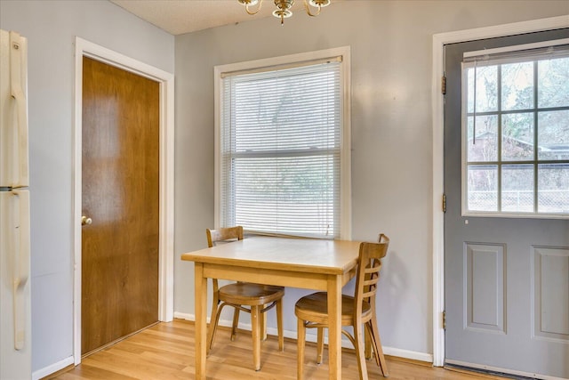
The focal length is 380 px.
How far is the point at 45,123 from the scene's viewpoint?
88.7 inches

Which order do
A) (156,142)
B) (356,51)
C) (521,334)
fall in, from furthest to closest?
(156,142) > (356,51) > (521,334)

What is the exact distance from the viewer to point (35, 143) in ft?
7.18

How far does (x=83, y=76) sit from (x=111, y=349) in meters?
1.90

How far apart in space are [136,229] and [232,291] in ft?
3.43

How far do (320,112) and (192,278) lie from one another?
175 cm

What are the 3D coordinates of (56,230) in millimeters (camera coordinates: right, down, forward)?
(-1408, 247, 2326)

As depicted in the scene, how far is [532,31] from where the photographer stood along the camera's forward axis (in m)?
2.23

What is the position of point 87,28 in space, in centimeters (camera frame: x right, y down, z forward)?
(-132, -108, 252)

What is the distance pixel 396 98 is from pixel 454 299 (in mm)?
1365

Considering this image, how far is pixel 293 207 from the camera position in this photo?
2873 mm

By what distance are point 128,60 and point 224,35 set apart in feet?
2.60

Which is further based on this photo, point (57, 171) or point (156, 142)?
point (156, 142)

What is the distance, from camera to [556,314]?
2184 millimetres

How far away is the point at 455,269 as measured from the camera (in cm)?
240

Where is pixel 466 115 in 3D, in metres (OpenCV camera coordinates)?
(1.15, -0.47, 2.38)

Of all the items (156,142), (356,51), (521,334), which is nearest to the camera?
(521,334)

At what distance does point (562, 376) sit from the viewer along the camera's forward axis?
2.18 meters

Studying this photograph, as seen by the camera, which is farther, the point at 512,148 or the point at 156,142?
the point at 156,142

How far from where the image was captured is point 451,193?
7.91 ft

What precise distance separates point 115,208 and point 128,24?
139 cm

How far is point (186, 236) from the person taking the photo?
3.23 metres
